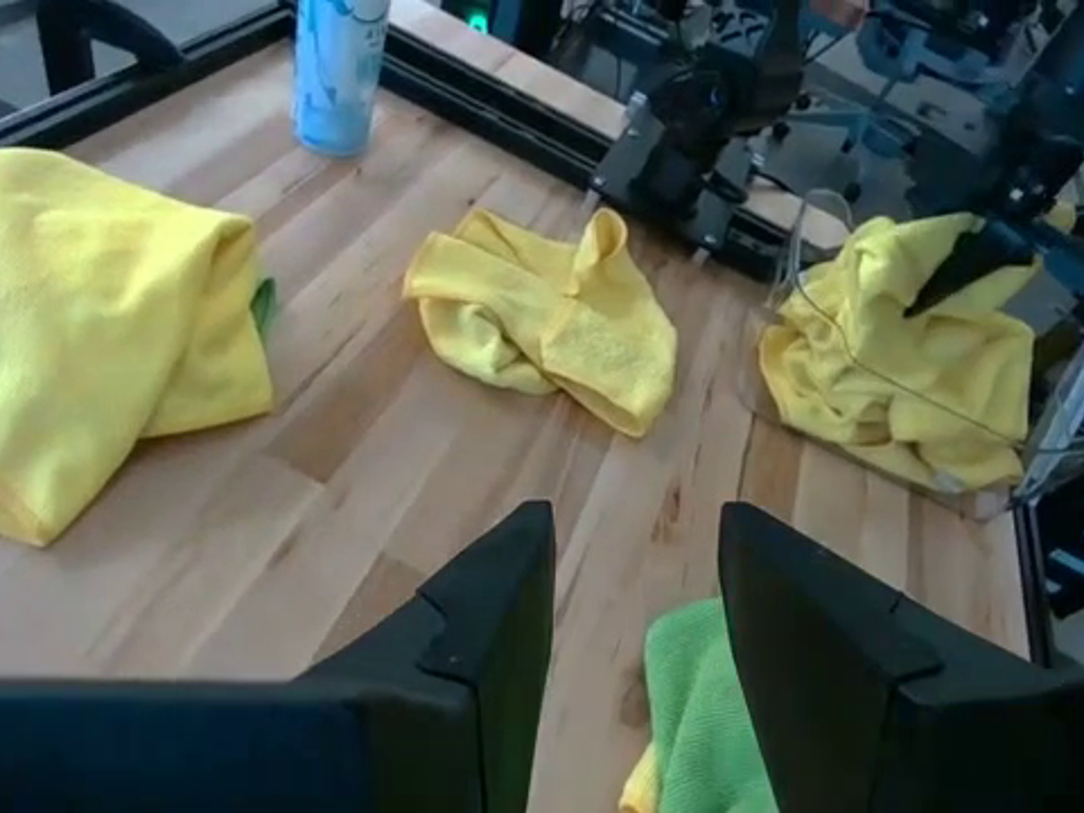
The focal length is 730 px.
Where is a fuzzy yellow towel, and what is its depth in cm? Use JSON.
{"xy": [906, 387], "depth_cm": 50.1}
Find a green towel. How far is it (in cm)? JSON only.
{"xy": [705, 748], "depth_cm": 33.2}
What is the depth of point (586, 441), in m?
0.475
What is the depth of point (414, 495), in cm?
40.8
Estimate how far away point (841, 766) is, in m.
0.070
